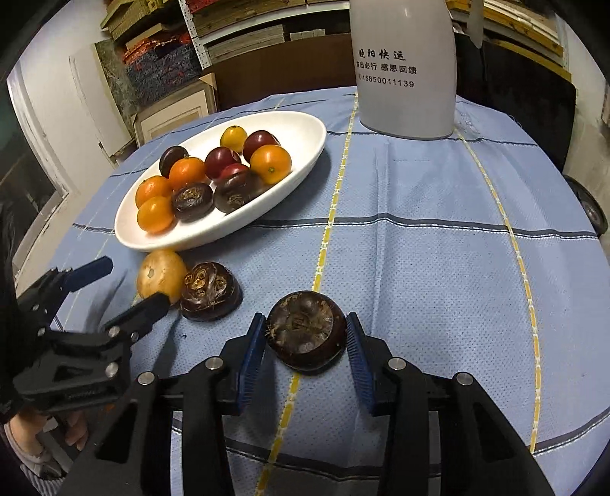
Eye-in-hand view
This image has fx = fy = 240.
Input: Rebuilding this photo as paper cutout layers, should the tall white jug be placed behind the dark brown fruit located at [305, 334]?
Output: Yes
Input: Measuring horizontal pixel position from the image's left edge, is the orange located at [155, 216] nearer to that edge than the dark brown fruit located at [305, 334]?
Output: Yes
Input: Which is horizontally closer to the left edge of the image, the orange located at [155, 216] or the tall white jug?
Output: The orange
Input: If you convert top-origin pixel y to y-up coordinates using y' = height - y, which has the larger y', the orange located at [155, 216] or the tall white jug?
Output: The tall white jug
Input: Would a student be correct in claiming the camera is closer to the dark brown fruit located at [305, 334] than to the orange located at [155, 216]?
Output: Yes
